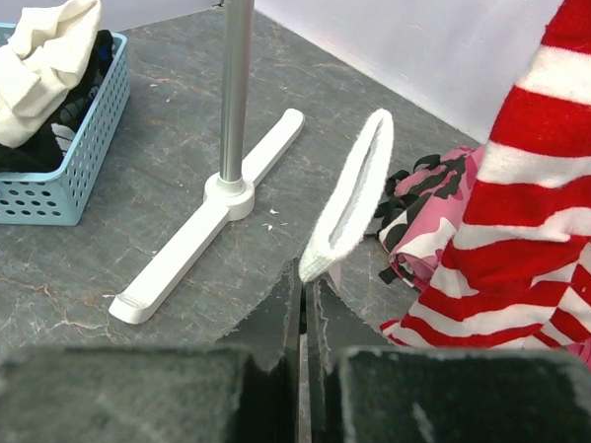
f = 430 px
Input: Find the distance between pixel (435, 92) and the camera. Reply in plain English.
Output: In this image, the depth of pixel (435, 92) is roughly 69.9 cm.
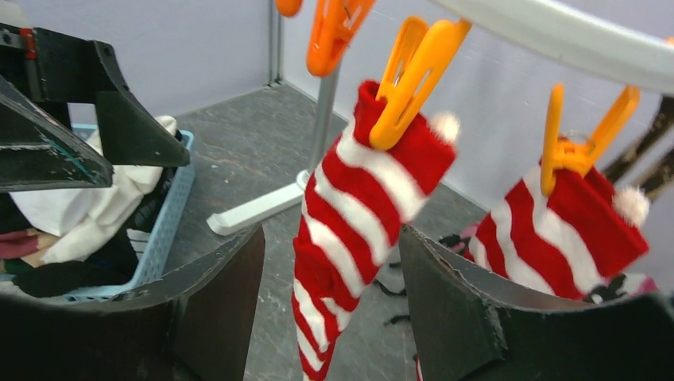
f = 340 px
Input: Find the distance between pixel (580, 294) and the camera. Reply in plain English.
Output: In this image, the depth of pixel (580, 294) is roughly 16.5 cm.
